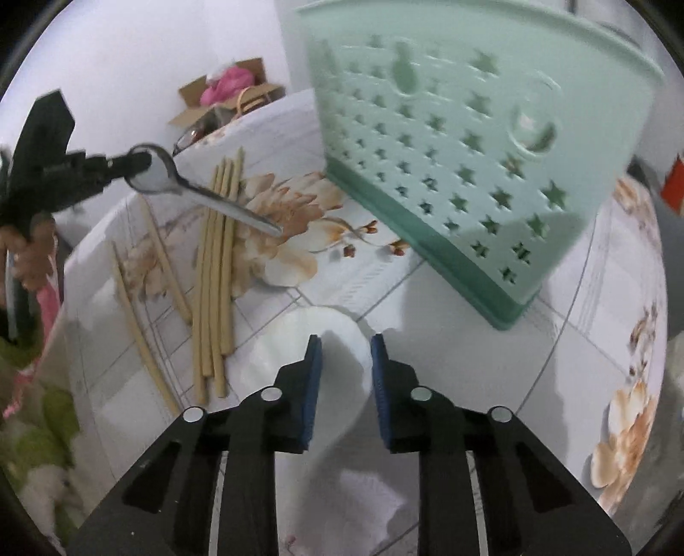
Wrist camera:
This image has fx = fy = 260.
Q: The caddy at pixel column 470, row 141 — depth?
A: 0.077 meters.
Q: Need depth of the metal spoon at pixel column 201, row 193 from the camera.
A: 0.149 meters.
Q: How far away from the viewer does the chopsticks at pixel column 214, row 291 sit?
A: 0.148 meters.
Q: How far back from the lens is point column 326, row 197?
A: 0.183 meters.
Q: closer to camera: point column 382, row 466 or point column 143, row 226?
A: Point column 382, row 466.
